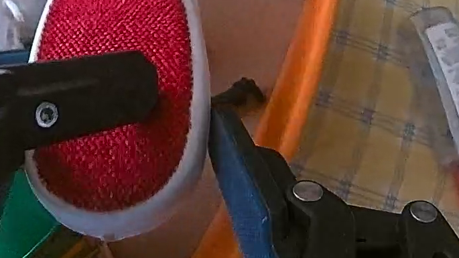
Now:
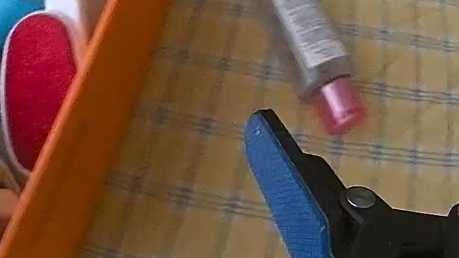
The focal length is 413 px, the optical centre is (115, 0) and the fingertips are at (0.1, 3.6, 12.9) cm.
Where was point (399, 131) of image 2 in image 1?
out of view
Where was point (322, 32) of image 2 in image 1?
out of view
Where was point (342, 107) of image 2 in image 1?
out of view
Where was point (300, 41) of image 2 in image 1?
[458, 104]
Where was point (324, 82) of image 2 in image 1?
out of view
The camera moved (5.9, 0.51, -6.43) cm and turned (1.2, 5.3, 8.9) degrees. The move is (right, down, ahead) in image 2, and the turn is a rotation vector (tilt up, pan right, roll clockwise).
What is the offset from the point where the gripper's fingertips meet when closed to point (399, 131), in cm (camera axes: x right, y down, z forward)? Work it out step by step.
Same point in image 1: out of view, so can't triangulate
Estimated depth ≈ 21.3 cm
Right of the camera ≈ 18.6 cm
Down from the camera ≈ 8.6 cm
Offset = (right, down, depth) - fingertips = (18.6, 8.6, 21.3) - (0.1, 3.6, 12.9) = (18.5, 5.0, 8.4) cm
Between the fingers? no
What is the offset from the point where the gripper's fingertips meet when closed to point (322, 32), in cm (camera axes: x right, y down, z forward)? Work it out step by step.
Same point in image 1: out of view, so can't triangulate
Estimated depth ≈ 23.6 cm
Right of the camera ≈ 13.1 cm
Down from the camera ≈ 2.0 cm
Offset = (right, down, depth) - fingertips = (13.1, 2.0, 23.6) - (0.1, 3.6, 12.9) = (13.0, -1.6, 10.7) cm
Between the fingers? no
